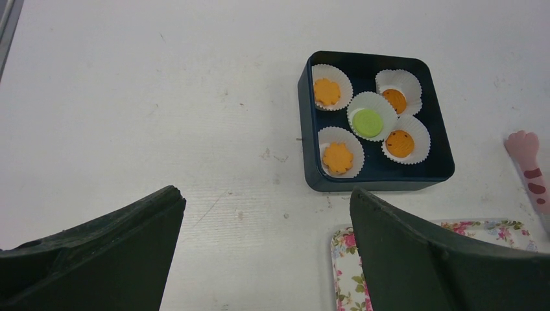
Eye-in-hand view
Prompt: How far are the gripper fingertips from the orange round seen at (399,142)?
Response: 32.8 centimeters

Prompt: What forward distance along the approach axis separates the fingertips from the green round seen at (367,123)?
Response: 22.3 centimeters

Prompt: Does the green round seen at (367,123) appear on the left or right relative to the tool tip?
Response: right

